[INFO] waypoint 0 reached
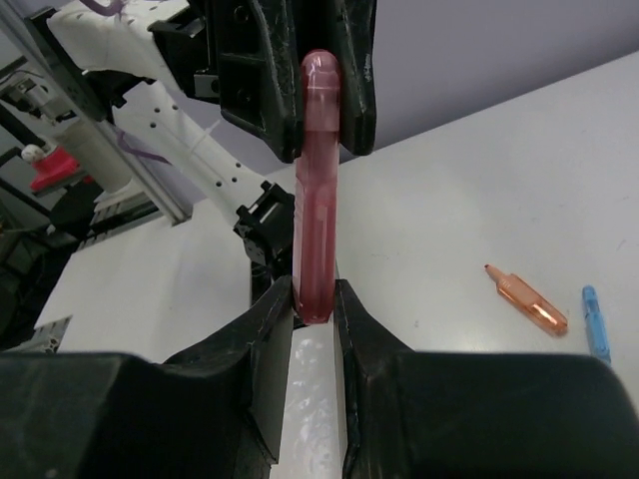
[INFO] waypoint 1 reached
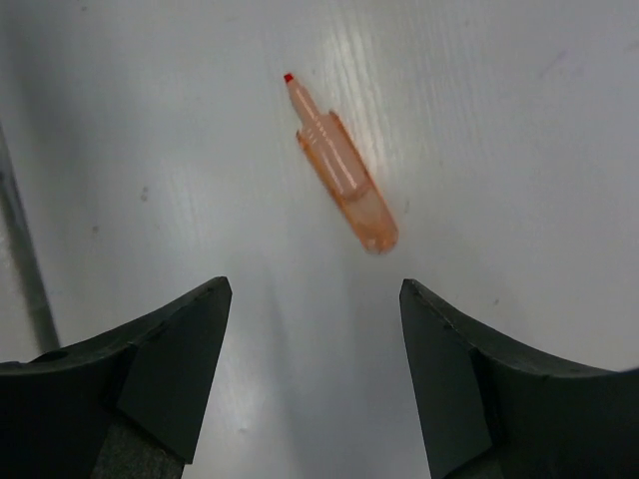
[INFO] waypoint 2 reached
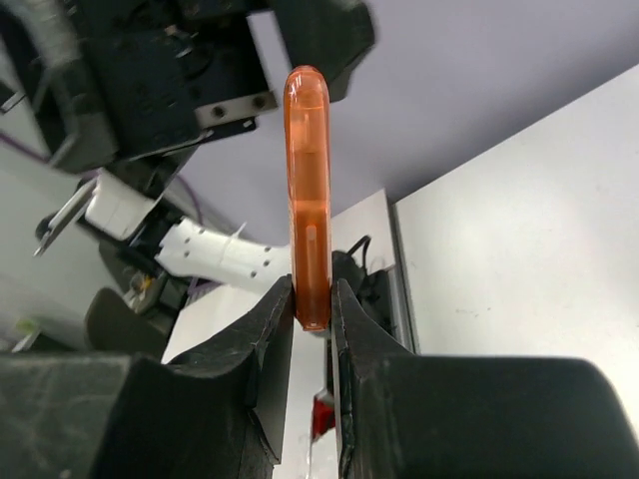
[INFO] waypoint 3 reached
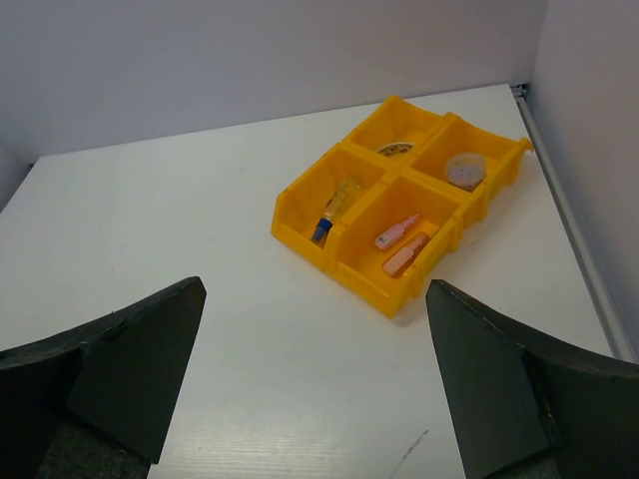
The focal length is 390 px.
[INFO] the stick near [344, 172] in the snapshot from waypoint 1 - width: 1.1in
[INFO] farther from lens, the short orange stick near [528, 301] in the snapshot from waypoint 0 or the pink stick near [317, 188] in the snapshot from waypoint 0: the short orange stick
